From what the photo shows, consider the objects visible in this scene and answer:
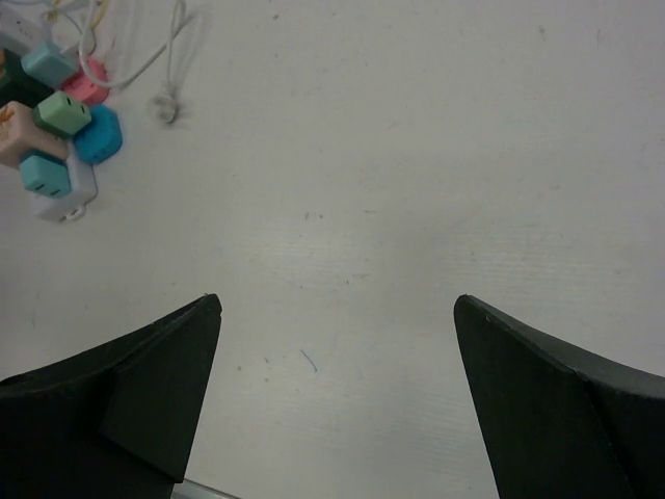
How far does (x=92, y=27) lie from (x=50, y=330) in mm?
417

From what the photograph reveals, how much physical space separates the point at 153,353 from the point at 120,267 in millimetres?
434

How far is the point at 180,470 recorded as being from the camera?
0.11m

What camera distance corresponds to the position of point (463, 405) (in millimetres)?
314

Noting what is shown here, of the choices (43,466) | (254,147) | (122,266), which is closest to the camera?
(43,466)

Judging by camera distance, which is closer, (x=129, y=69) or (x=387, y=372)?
(x=387, y=372)

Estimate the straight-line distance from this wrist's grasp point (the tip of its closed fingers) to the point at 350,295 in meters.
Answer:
0.21

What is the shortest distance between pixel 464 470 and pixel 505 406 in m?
0.24

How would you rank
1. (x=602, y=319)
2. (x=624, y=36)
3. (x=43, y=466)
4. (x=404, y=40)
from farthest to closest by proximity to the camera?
1. (x=404, y=40)
2. (x=624, y=36)
3. (x=602, y=319)
4. (x=43, y=466)

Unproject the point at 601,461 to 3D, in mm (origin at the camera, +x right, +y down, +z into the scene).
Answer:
(43, 34, 67)

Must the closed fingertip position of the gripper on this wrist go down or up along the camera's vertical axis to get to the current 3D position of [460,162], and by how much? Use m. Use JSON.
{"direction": "up", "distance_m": 0.096}

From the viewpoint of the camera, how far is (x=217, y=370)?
40.2 centimetres

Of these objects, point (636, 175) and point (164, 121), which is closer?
point (636, 175)

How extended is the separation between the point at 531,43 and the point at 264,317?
1.099 ft

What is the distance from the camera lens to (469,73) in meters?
0.35

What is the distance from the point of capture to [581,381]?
73mm

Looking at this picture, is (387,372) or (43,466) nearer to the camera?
(43,466)

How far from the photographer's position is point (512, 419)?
101mm

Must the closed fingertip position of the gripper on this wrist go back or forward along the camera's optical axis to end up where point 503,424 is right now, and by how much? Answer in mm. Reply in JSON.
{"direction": "back", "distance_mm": 43}

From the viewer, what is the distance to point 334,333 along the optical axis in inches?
14.27

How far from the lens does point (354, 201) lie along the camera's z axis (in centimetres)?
37.4

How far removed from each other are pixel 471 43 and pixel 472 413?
12.22 inches

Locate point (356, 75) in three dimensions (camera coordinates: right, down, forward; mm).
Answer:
(15, -174, 393)

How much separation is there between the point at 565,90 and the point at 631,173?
8.2 centimetres

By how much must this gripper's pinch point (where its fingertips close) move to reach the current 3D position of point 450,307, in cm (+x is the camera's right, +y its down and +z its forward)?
(9.0, 2.3, 17.9)

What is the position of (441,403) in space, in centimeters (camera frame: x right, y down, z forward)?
(7.9, 11.6, 32.0)

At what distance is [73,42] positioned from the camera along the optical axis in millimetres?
549
